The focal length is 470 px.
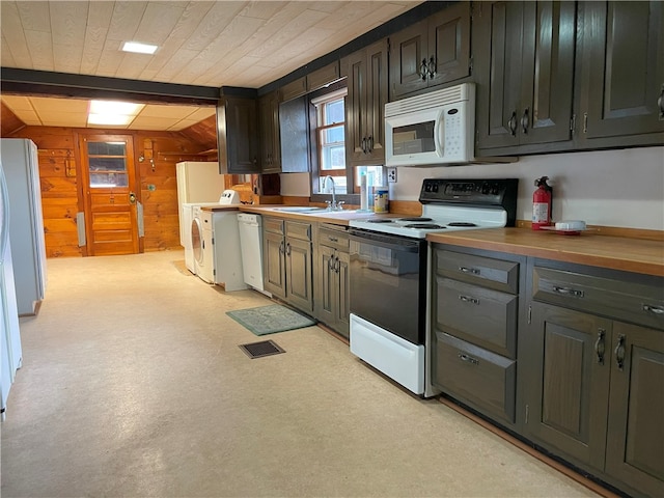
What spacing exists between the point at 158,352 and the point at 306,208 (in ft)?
6.80

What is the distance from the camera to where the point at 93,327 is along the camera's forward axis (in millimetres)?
3922

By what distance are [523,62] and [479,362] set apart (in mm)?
1399

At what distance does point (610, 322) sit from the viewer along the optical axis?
5.18 feet

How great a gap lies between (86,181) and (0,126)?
144cm

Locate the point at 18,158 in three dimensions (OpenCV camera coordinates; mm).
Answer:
(-2817, -815, 4203)

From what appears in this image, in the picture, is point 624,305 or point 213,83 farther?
point 213,83

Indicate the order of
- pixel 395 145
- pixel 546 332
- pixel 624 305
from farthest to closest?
pixel 395 145, pixel 546 332, pixel 624 305

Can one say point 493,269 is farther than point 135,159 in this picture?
No

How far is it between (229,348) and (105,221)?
5.61 meters

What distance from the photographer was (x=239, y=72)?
4.45m

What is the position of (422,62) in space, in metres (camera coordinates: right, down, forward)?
(0.54, -1.10, 2.77)

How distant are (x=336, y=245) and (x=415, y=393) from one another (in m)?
1.21

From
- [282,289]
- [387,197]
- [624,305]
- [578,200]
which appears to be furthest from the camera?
[282,289]

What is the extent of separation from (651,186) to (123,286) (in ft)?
16.9

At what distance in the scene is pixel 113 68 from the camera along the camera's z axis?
4.17 metres

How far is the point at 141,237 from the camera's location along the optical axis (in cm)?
812

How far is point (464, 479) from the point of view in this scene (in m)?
1.84

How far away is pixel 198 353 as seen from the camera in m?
3.28

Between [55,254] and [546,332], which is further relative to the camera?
[55,254]

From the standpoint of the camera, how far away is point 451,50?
2564 millimetres

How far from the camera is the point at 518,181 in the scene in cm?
260

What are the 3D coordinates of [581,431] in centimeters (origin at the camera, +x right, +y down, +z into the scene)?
(91, 66, 171)
